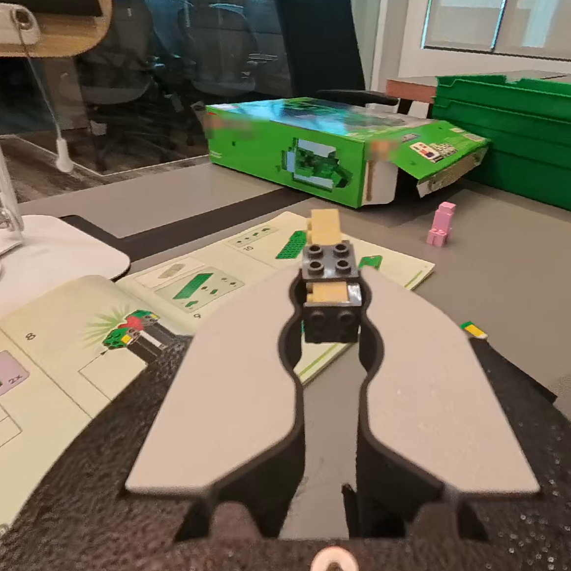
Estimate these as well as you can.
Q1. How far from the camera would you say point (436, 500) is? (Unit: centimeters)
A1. About 6.1 centimeters.

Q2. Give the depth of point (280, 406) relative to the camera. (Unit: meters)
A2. Looks like 0.077 meters.

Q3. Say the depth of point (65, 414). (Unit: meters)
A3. Approximately 0.209 meters.

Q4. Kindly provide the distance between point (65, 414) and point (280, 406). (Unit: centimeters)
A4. About 17.4 centimeters apart.

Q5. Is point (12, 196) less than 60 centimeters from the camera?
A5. yes

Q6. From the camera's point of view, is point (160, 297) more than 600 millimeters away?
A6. no

